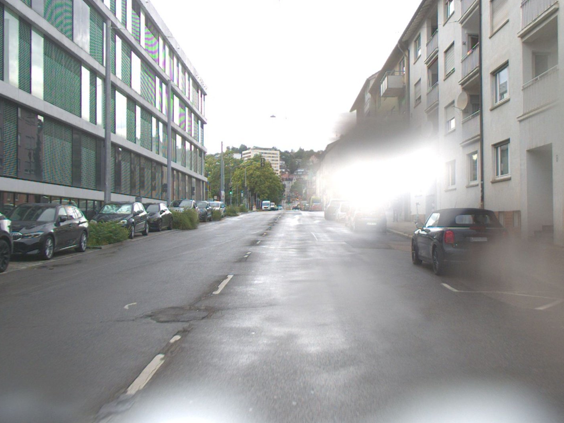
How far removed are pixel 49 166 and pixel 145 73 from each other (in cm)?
2146

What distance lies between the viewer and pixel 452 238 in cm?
1392

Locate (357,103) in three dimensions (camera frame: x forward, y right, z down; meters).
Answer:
(73.13, 8.61, -11.82)

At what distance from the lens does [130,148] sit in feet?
148

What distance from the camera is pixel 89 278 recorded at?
12974mm

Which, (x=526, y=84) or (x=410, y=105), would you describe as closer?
(x=526, y=84)

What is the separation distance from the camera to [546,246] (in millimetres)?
18054

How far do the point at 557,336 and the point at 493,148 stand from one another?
1900 cm

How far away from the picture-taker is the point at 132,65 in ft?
154

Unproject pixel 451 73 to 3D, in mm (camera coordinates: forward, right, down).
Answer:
(31763, 8477, -6557)

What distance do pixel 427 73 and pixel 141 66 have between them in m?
23.1

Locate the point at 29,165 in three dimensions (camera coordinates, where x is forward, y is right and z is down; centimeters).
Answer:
(2896, -1111, -195)

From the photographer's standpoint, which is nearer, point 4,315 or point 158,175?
point 4,315

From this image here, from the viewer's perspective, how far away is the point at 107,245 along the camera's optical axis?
873 inches

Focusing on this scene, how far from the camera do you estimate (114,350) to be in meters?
6.62

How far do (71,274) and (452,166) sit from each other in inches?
912

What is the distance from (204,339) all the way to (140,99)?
1699 inches

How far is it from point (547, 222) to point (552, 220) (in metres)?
0.16

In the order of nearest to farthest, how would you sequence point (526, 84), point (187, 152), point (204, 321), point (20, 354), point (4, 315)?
point (20, 354), point (204, 321), point (4, 315), point (526, 84), point (187, 152)

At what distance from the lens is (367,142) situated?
208 ft

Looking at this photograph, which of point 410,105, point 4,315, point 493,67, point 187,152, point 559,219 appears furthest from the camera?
point 187,152

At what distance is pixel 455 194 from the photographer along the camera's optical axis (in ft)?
102
